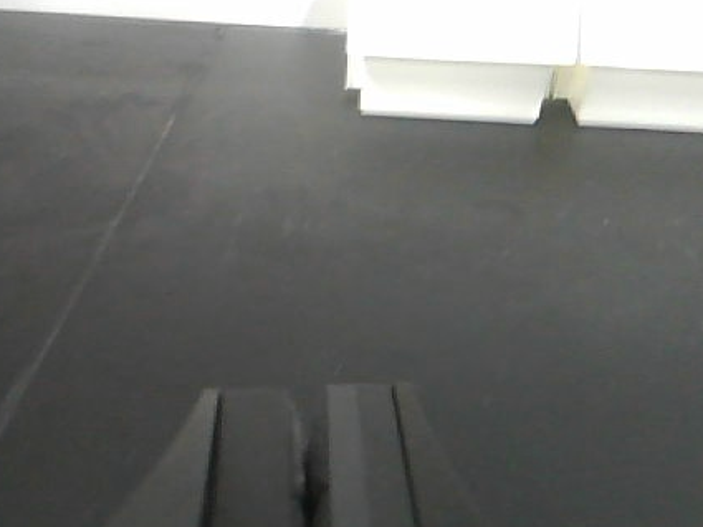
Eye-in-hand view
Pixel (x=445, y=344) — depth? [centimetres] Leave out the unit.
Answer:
38.3
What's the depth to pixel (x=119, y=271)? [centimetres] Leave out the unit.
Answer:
41.3
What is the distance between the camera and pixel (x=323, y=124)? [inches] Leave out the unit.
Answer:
22.9
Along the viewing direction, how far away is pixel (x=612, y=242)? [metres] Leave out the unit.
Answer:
0.469
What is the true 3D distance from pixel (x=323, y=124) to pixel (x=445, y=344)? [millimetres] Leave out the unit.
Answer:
251
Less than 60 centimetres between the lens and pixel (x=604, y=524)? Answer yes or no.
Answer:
yes
